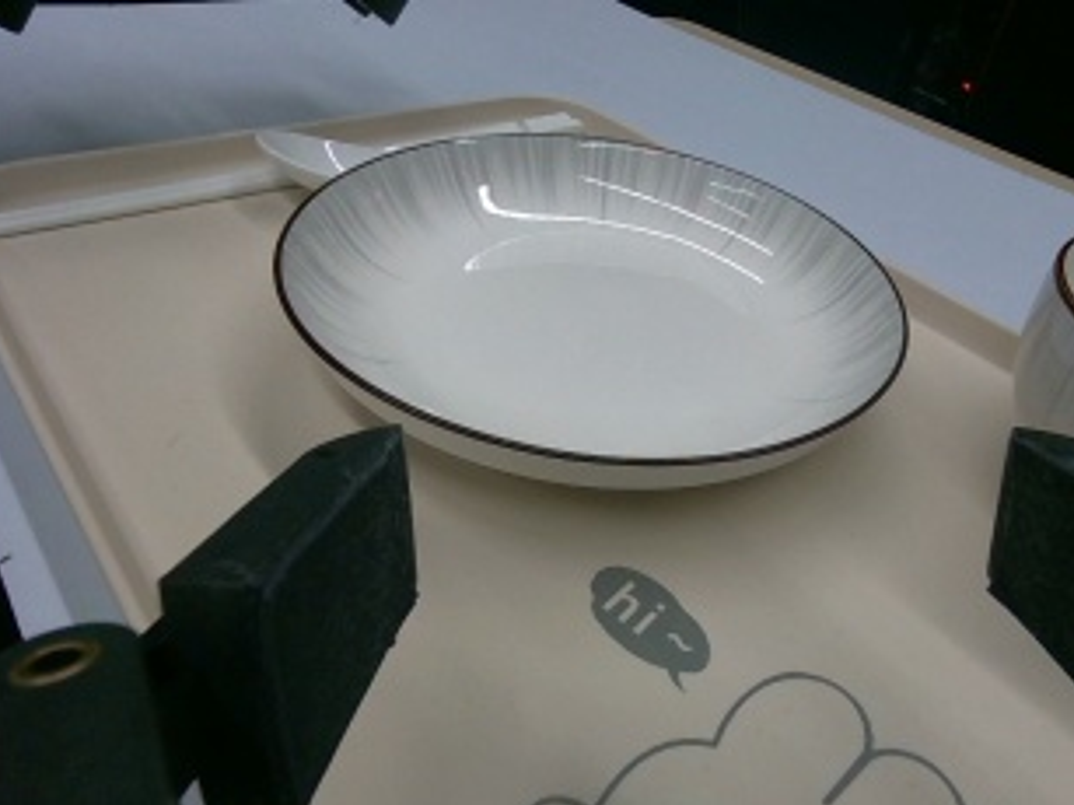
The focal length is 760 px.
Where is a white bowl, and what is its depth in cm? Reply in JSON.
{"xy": [610, 323], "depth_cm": 26.1}
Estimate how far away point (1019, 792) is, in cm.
15.0
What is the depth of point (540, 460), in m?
0.172
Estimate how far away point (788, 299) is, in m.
0.274
